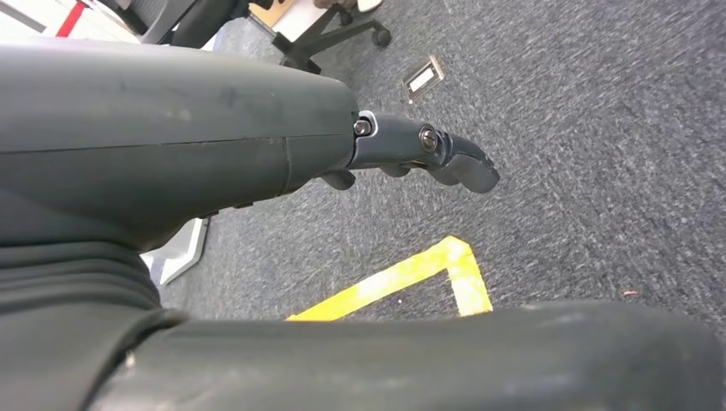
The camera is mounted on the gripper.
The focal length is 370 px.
The spot at (419, 184) lies at roughly 86.2 cm from the camera.
The Euclidean distance from the spot at (327, 233) to the spot at (264, 253) measures 27.9 cm.
Seen from the camera, the spot at (391, 205) lies at a depth of 89.5 cm.
Of the pair the spot at (327, 233) and the spot at (561, 238), the one farther out is the spot at (327, 233).
